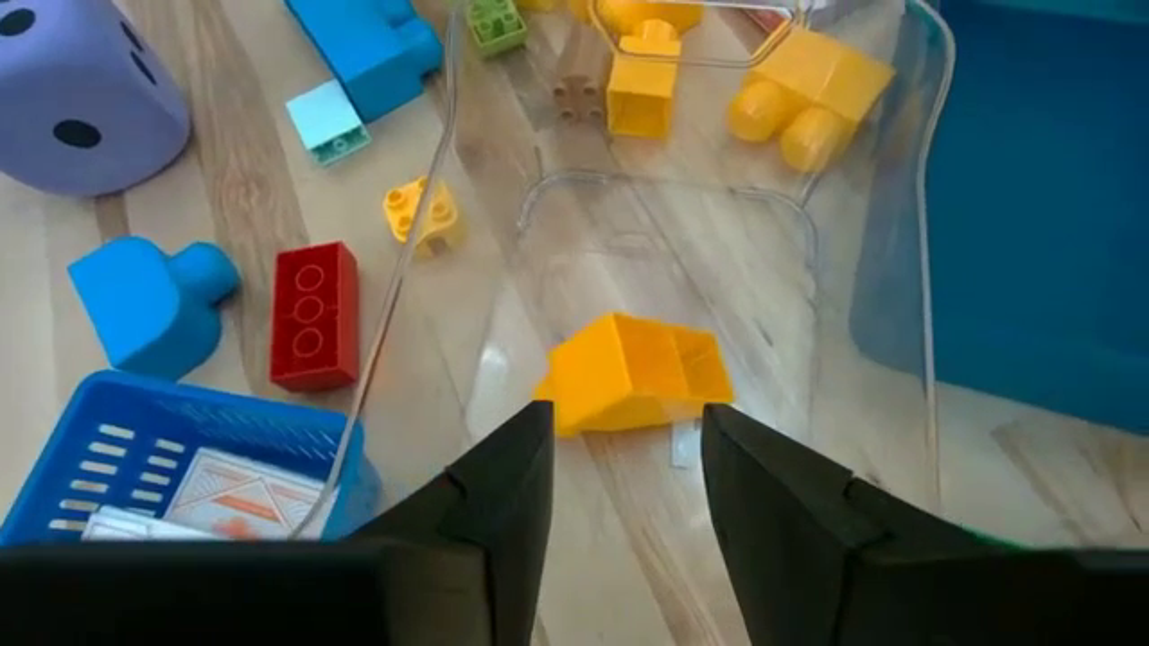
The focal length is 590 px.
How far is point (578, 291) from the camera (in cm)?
28.0
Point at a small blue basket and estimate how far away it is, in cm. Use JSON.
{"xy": [137, 424], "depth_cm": 22.9}
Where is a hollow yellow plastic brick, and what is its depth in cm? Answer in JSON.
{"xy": [636, 377], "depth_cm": 20.1}
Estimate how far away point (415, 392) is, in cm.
26.6
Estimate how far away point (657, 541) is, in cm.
23.4
